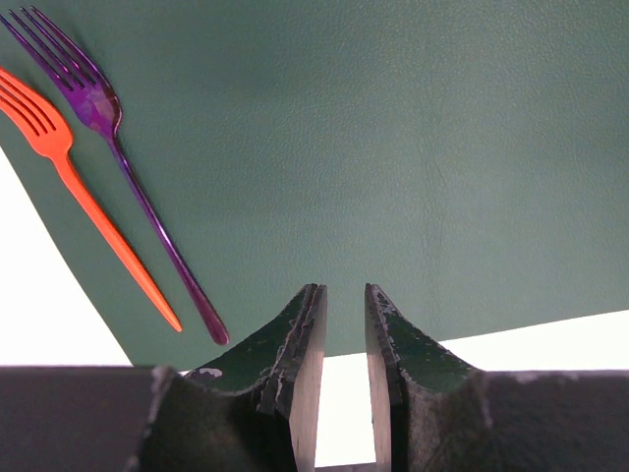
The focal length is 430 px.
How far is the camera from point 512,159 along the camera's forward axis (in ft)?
0.625

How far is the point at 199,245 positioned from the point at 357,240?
78mm

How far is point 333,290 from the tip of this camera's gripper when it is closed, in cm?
8.4

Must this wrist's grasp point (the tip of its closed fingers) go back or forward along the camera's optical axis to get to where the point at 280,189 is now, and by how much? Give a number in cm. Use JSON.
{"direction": "forward", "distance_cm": 5.1}

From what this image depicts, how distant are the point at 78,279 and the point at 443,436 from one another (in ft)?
0.759

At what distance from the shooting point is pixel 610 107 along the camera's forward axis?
0.178m

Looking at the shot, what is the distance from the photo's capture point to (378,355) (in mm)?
84

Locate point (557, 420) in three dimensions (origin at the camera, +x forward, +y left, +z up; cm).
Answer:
(3.0, -1.8, -1.4)

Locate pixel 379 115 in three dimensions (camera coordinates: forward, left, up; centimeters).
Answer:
(18.1, -2.8, 5.1)

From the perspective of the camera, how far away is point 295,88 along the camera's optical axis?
17.5 cm

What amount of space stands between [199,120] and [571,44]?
0.156 meters

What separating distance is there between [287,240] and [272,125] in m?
0.058

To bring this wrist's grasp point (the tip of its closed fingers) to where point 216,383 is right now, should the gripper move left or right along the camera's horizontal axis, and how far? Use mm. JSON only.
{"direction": "left", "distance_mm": 26}

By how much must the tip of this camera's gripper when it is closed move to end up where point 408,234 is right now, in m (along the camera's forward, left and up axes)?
(0.064, -0.037, 0.021)

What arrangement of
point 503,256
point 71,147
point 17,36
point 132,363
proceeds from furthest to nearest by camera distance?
point 132,363
point 503,256
point 71,147
point 17,36

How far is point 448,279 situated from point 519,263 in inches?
1.54

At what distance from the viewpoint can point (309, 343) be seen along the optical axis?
9.2cm

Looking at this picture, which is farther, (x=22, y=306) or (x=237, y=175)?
(x=22, y=306)

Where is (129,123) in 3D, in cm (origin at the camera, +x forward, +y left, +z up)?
(18.3, 7.6, 4.6)

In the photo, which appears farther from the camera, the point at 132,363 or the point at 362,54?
the point at 132,363

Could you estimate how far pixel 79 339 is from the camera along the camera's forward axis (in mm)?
254

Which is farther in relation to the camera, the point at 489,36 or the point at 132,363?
the point at 132,363

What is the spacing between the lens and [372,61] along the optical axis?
169 mm

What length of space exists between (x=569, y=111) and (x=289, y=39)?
0.124 metres

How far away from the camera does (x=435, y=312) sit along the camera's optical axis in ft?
0.791

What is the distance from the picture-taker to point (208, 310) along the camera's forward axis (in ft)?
0.776

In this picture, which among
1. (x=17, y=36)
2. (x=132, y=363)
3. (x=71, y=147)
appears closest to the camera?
(x=17, y=36)
